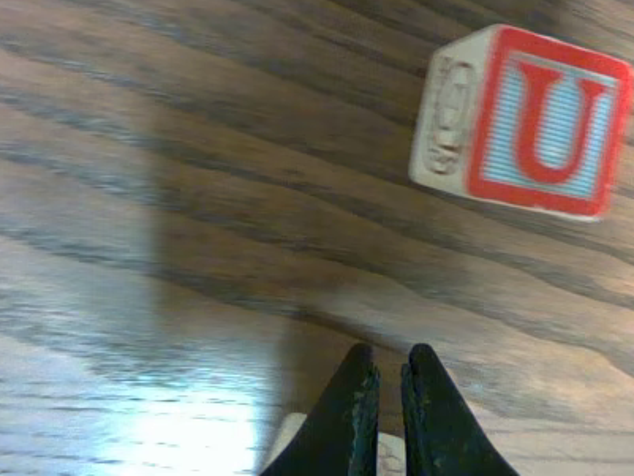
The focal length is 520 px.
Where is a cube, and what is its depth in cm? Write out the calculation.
Pixel: (528, 95)
Edges: (504, 203), (540, 36)
Size in the image = sqrt((540 - 504)^2 + (203 - 36)^2) = 171 px
Actual size: about 2.9 cm
Depth = focal length * actual size / size in the image = 520 * 2.9 / 171 = 8.8 cm
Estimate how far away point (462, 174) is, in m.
0.087
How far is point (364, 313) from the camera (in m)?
0.116
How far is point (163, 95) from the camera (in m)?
0.101
